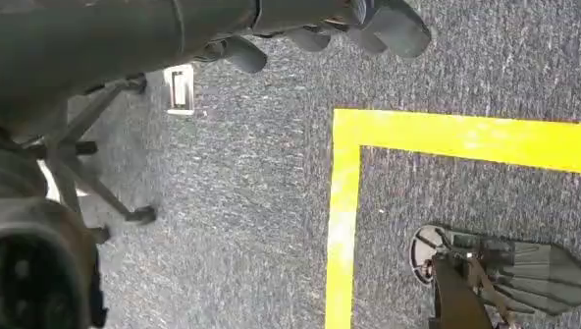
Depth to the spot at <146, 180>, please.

108.7 cm

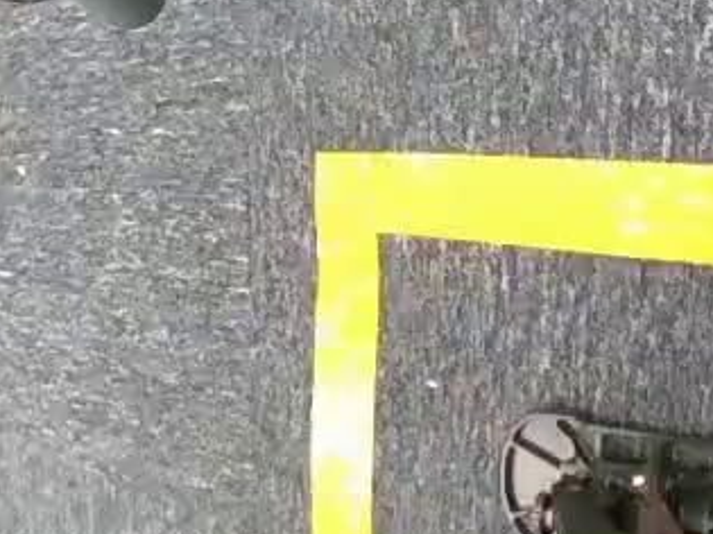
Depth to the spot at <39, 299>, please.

89.3 cm

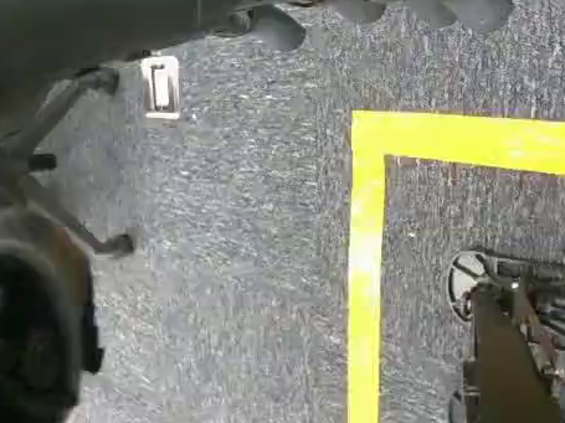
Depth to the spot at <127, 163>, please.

109.5 cm

